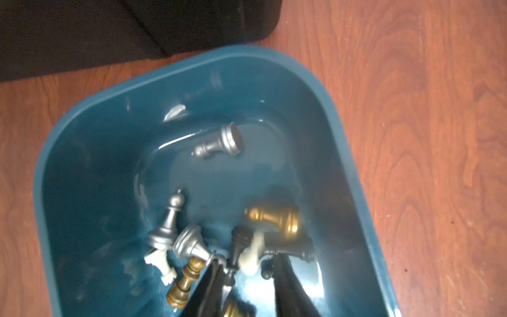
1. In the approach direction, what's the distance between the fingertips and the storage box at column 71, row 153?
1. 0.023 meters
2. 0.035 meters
2. 0.035 meters
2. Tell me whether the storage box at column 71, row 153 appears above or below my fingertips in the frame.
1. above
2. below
1. above
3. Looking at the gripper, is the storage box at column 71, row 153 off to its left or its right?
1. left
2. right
1. left
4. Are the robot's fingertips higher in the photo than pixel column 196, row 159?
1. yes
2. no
2. no
